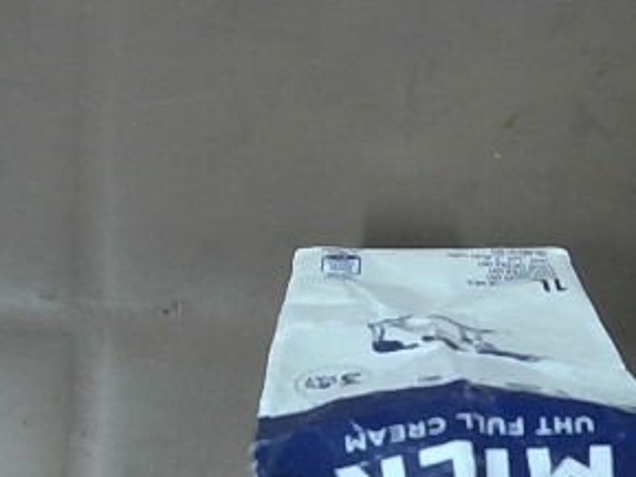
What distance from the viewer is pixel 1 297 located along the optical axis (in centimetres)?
31.1

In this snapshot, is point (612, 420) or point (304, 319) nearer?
point (612, 420)

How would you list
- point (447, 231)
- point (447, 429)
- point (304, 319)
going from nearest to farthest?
point (447, 429) < point (304, 319) < point (447, 231)

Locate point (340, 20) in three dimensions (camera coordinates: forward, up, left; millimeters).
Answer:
(311, 64, -7)

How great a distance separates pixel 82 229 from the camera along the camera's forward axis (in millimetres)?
311

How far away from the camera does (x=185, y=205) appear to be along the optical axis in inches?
12.20

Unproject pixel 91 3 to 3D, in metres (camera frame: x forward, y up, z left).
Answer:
(0.314, 0.067, 0.065)

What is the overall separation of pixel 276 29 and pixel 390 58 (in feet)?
0.11

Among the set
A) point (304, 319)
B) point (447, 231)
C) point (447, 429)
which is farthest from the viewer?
point (447, 231)

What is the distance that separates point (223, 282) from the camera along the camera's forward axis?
308mm

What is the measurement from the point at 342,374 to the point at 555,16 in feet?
0.57

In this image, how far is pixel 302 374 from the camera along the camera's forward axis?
17.8 centimetres

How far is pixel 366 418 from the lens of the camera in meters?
0.16

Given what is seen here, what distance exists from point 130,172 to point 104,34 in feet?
0.13

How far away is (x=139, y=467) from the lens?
30.6 cm

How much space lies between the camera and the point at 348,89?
1.016 feet

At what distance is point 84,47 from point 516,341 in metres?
0.18

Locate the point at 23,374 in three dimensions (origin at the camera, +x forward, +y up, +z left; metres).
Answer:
(0.309, -0.041, 0.087)

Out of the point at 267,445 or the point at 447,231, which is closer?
the point at 267,445

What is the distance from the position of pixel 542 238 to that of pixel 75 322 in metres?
0.14

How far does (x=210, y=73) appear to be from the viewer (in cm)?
31.2

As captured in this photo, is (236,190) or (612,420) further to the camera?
(236,190)
